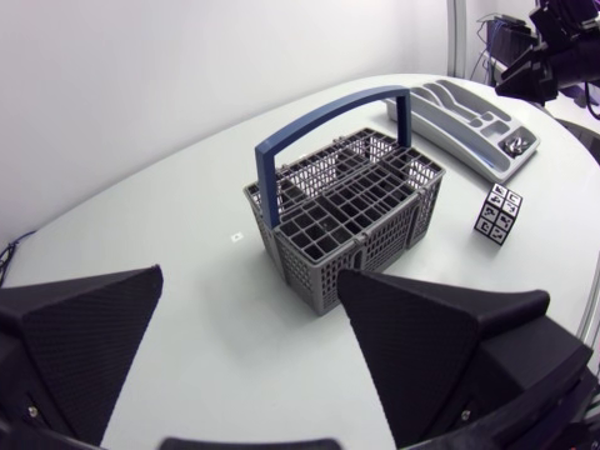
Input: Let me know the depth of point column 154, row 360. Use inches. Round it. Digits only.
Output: 12
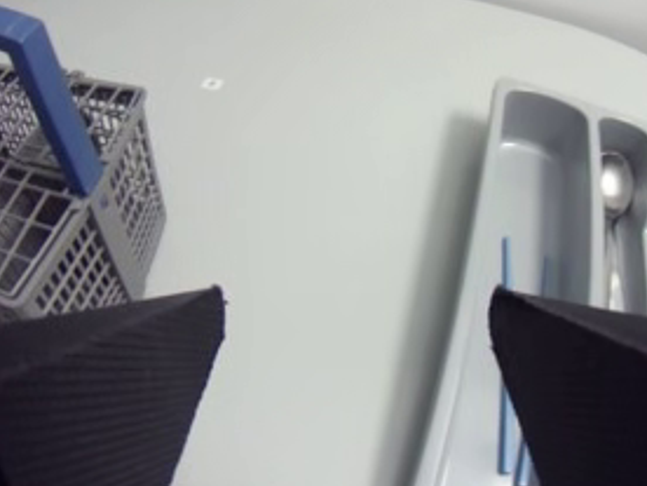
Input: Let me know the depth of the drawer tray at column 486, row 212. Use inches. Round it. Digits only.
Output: 13
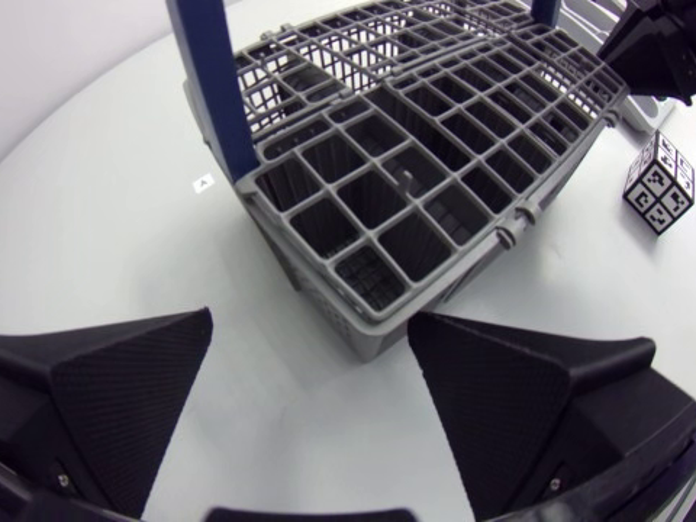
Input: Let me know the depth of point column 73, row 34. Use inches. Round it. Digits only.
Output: 11
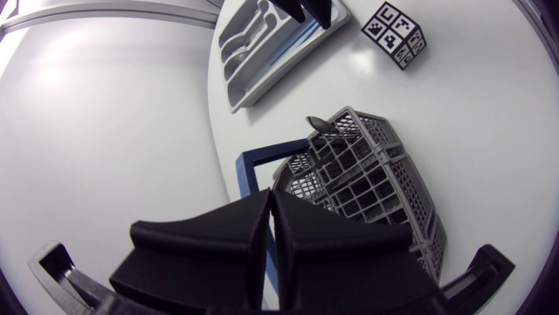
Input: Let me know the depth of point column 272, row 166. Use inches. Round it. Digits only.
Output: 18
